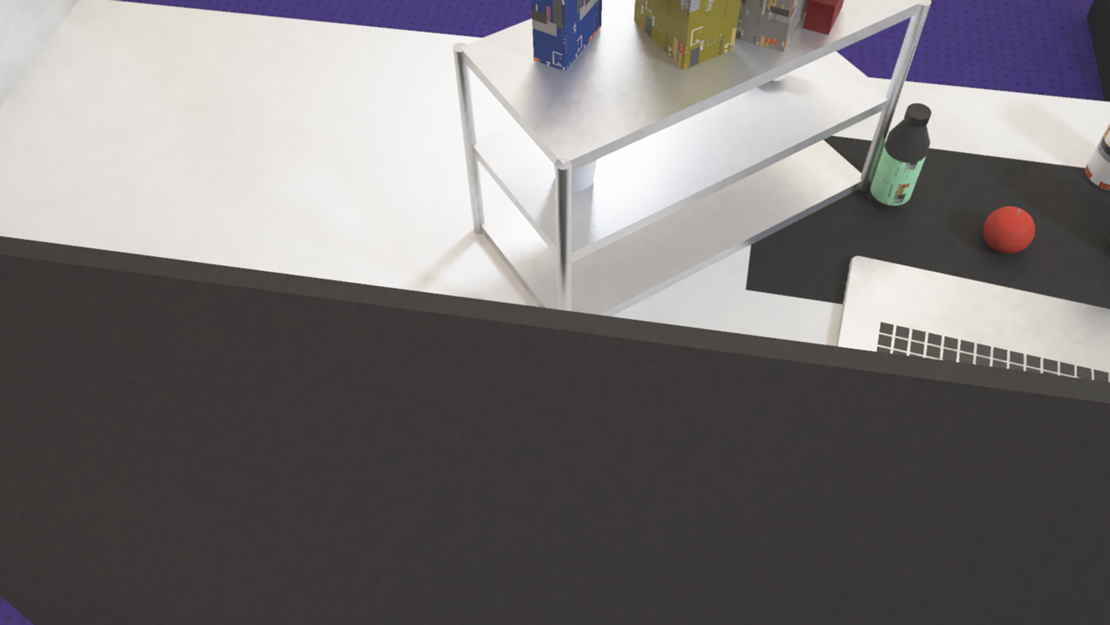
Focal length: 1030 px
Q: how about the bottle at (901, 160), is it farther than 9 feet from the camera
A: no
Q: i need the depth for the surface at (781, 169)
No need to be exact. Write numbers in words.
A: five feet
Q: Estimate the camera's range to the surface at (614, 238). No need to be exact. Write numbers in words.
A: four feet
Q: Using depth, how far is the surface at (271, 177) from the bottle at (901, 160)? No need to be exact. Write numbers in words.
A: three feet
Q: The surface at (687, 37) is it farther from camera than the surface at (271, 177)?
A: no
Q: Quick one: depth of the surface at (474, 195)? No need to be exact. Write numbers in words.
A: four feet
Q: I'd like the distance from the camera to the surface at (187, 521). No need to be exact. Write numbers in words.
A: four feet
